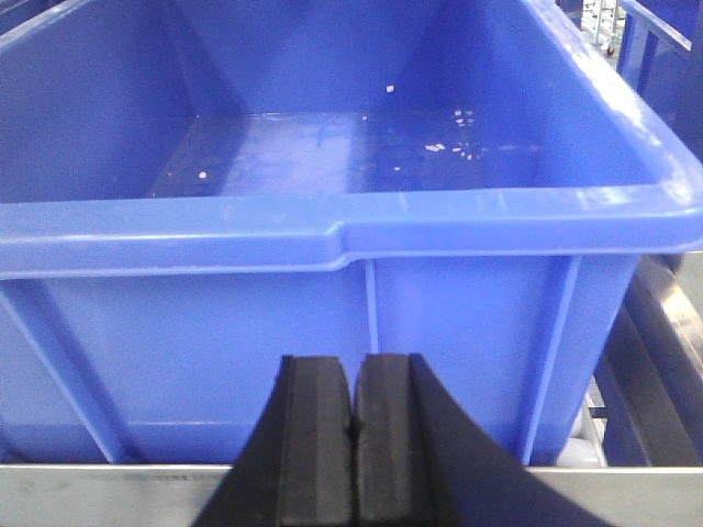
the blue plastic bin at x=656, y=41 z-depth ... 89cm
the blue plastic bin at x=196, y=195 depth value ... 50cm
